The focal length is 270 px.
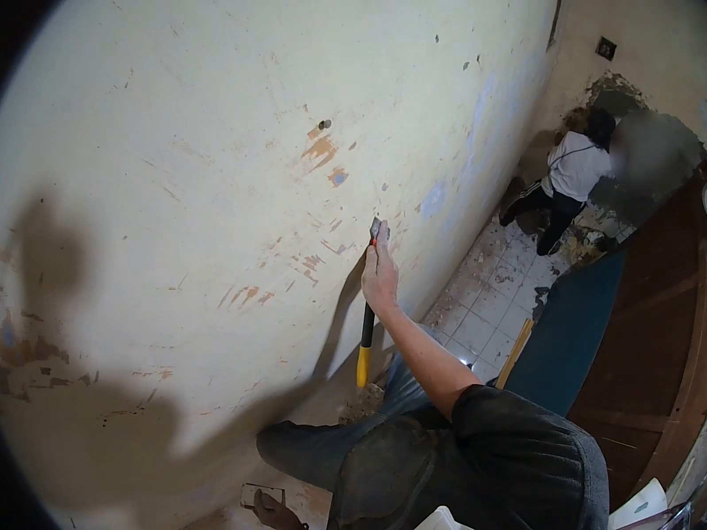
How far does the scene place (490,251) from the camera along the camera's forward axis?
252.7 cm

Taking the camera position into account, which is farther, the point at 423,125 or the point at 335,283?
the point at 335,283

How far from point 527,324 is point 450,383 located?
2296mm

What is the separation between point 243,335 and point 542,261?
3001 millimetres

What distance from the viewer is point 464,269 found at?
2519 millimetres

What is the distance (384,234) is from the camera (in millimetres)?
500

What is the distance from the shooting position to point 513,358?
6.796 feet

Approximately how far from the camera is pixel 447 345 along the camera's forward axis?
2.281 metres

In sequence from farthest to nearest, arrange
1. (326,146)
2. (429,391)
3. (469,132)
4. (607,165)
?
(607,165), (469,132), (429,391), (326,146)

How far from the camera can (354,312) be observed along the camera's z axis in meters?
0.697

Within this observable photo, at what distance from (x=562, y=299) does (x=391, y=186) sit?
6.998 ft

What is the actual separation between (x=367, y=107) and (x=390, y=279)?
29.6cm

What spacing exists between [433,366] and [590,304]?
1.732m

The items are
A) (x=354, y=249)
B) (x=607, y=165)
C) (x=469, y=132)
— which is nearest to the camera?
(x=354, y=249)

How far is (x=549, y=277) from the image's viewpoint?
231.1 centimetres

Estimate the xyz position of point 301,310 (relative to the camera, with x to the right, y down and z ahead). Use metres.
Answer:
(-0.089, 0.077, 0.453)

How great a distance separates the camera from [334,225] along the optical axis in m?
0.381

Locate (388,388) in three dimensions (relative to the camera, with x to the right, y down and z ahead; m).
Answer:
(0.085, 0.320, 0.647)

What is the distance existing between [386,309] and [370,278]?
0.062 meters

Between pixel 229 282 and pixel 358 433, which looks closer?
pixel 229 282

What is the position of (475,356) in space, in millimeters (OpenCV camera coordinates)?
(1098, 847, 2206)

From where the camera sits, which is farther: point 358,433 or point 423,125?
point 358,433

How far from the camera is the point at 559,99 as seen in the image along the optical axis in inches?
56.88
